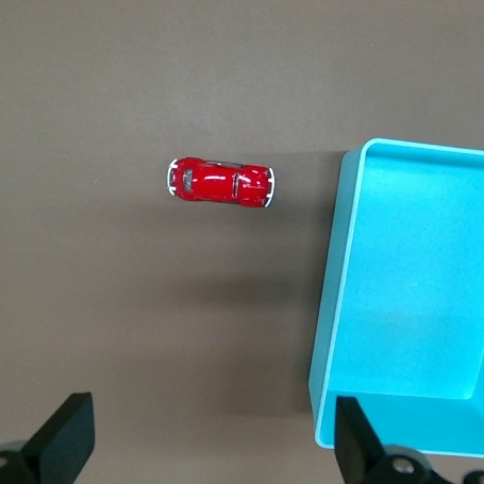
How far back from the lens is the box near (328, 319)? Roughly 434 mm from the viewpoint.
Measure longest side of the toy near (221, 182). It's 118 mm long.
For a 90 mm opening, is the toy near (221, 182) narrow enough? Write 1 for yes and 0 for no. 1
